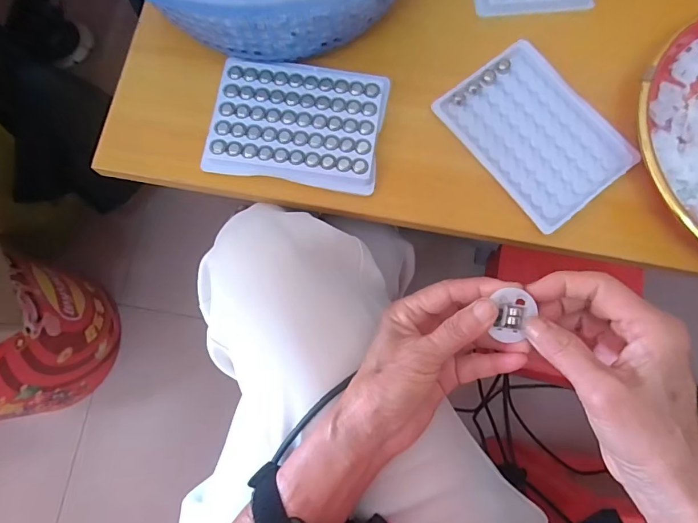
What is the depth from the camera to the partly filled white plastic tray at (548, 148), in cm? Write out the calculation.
Edge pixels: (478, 69), (595, 197)
Actual span across the view ≈ 12.9 cm
Apparent span = √((595 - 478)² + (197 - 69)²) = 173 px
Focal length ≈ 430 px
Depth = focal length · actual span / apparent span = 430 · 12.9 / 173 = 32.1 cm
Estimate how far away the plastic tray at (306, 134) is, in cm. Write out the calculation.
Edge pixels: (213, 109), (378, 134)
Actual span across the view ≈ 12.5 cm
Apparent span = √((378 - 213)² + (134 - 109)²) = 167 px
Depth = focal length · actual span / apparent span = 430 · 12.5 / 167 = 32.2 cm
